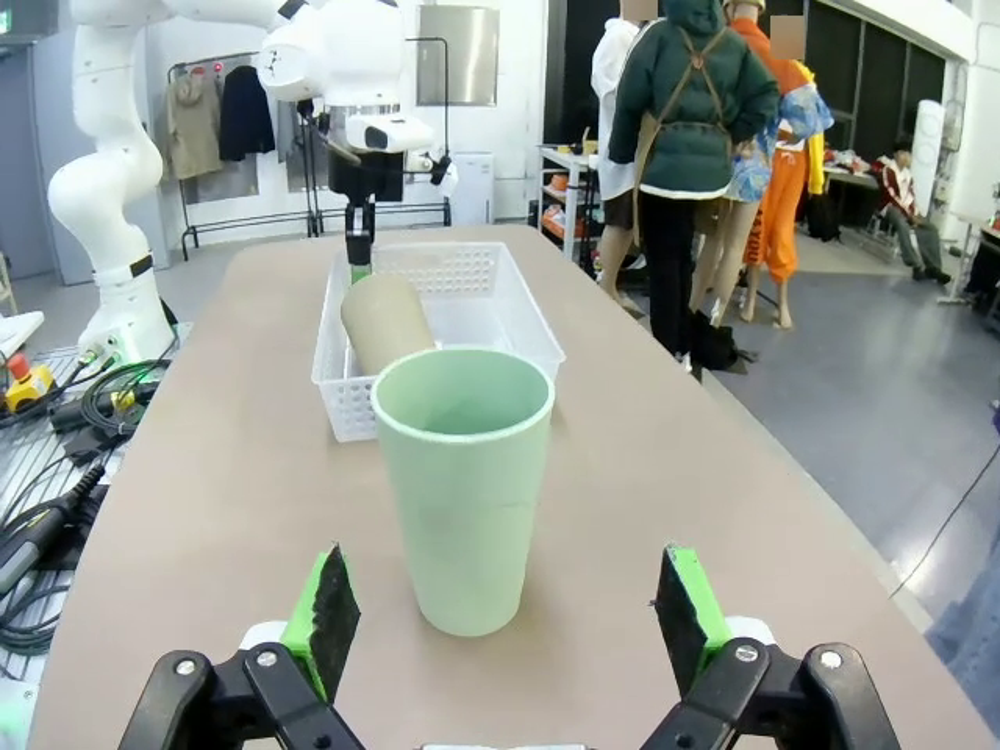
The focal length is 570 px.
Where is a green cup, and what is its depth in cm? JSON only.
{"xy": [466, 486], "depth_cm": 24.6}
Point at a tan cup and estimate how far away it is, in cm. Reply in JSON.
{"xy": [382, 317], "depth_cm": 50.8}
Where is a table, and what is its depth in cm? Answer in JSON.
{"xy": [236, 471], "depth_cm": 44.6}
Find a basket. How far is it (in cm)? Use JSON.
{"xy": [524, 321], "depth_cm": 58.7}
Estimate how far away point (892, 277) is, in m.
3.840
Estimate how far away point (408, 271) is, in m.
0.687
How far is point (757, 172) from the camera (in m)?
2.020
